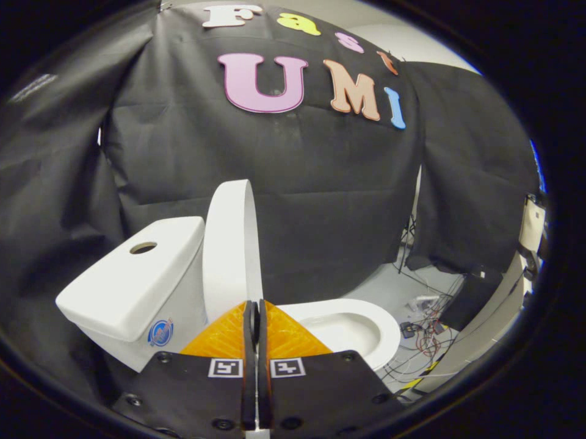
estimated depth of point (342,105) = 64 centimeters
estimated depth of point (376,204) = 88 centimeters
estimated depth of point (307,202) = 71 centimeters
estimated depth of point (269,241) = 70 centimeters
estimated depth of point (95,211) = 29 centimeters
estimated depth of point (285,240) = 72 centimeters
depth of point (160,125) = 43 centimeters
